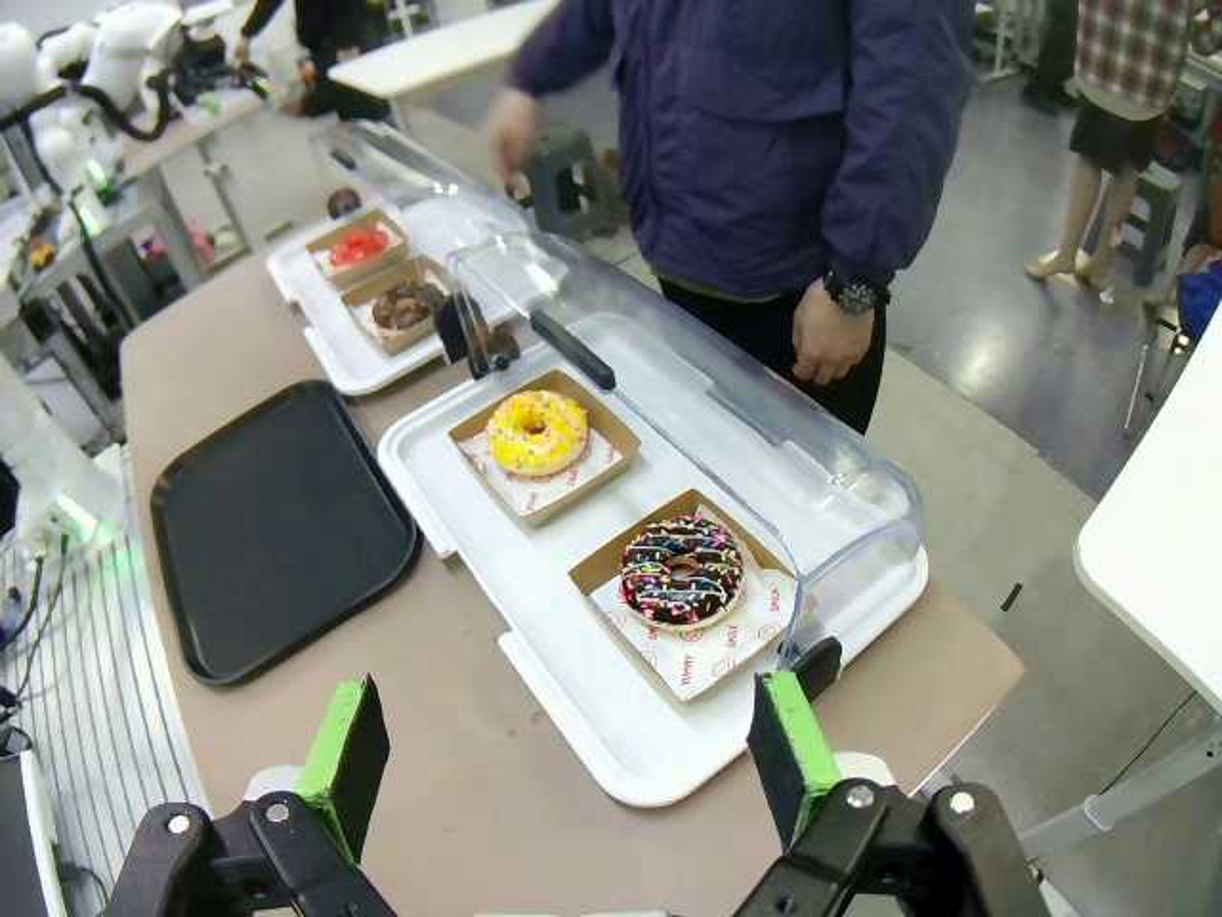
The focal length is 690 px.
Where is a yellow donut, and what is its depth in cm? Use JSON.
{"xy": [537, 430], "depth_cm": 64.2}
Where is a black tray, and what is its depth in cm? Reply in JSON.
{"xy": [281, 526], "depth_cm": 64.4}
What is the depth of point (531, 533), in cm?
58.7
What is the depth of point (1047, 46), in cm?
306.3
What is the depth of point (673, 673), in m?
0.48
